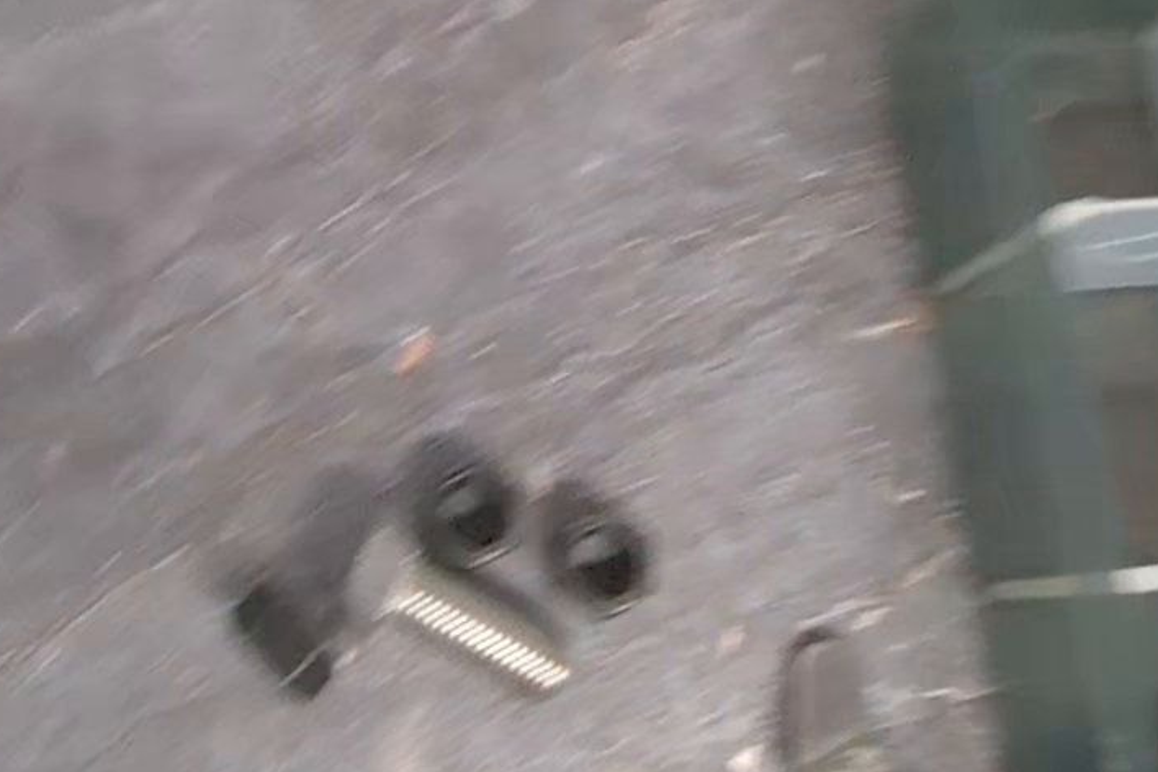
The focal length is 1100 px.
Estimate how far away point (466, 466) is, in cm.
24.4
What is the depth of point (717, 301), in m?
0.26
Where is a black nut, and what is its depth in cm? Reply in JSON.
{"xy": [591, 543], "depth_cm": 23.9}
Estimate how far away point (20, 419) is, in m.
0.24
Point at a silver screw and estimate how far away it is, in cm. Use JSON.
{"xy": [406, 591], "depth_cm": 22.2}
